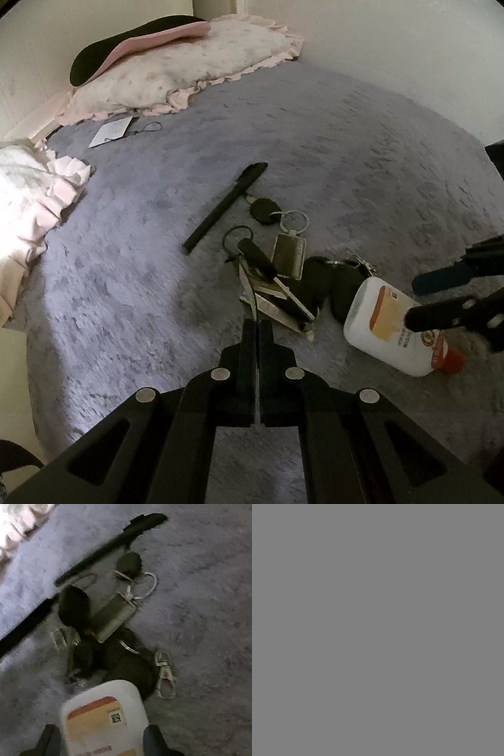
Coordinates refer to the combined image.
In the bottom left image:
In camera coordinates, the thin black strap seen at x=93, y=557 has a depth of 24.7 cm.
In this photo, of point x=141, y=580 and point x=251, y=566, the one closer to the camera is point x=251, y=566.
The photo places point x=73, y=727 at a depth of 12.6 cm.
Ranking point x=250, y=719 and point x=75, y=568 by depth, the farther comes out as point x=75, y=568.
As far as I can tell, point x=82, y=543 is 28.8 cm from the camera.
